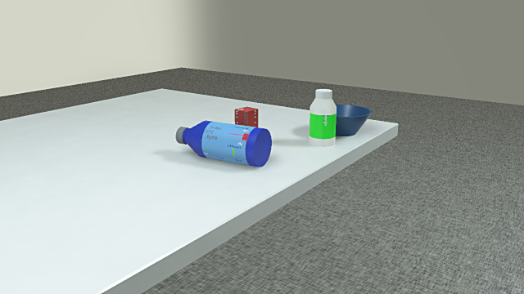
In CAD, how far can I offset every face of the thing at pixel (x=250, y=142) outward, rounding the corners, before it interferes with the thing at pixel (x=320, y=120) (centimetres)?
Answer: 11.9 cm
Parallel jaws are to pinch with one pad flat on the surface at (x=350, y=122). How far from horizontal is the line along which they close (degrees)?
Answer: 31 degrees
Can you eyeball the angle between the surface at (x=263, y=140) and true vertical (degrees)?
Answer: 0 degrees
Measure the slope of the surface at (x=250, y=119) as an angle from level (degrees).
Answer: 90 degrees
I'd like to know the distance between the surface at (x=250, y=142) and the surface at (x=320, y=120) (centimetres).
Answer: 18.1 cm
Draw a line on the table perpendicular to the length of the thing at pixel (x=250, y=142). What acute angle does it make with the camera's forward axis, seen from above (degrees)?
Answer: 28 degrees
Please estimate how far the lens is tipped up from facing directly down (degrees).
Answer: 73 degrees
